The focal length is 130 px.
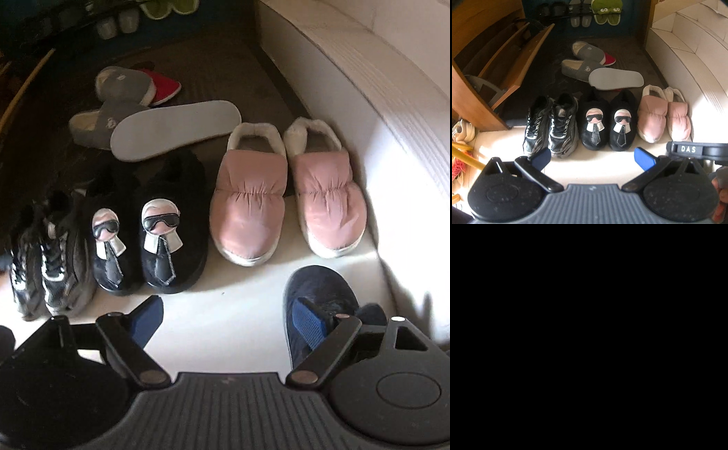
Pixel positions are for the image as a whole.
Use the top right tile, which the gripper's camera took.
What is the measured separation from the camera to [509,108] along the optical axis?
1.794 ft

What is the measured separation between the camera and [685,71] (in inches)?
17.00

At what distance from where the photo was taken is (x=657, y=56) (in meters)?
0.658

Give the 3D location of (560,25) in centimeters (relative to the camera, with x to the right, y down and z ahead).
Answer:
(-25.7, -74.9, 81.0)

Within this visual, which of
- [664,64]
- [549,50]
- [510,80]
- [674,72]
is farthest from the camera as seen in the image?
[549,50]

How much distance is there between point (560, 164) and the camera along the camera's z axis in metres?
0.413

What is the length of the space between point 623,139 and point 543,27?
30.45 inches

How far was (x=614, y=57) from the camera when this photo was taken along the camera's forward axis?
28.14 inches

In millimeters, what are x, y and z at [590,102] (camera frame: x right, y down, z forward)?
(-7, -56, 428)

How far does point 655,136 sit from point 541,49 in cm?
95.2

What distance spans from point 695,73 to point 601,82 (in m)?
0.423

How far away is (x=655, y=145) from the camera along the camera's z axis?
43.3cm

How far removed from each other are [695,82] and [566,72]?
58.8 cm

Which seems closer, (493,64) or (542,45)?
(493,64)

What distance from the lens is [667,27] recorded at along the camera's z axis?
62.4 centimetres

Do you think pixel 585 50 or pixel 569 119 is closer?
pixel 569 119

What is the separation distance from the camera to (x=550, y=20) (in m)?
0.753
